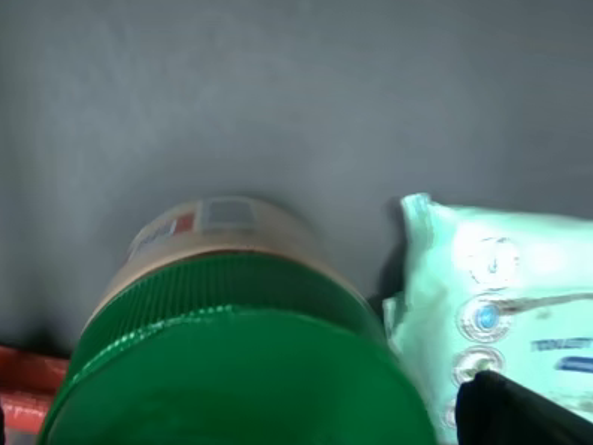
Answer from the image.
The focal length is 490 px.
How much lateral travel brings the tool tip in line with the pale tissue pack?
[A] 3.6 inches left
[B] 3.6 inches right
B
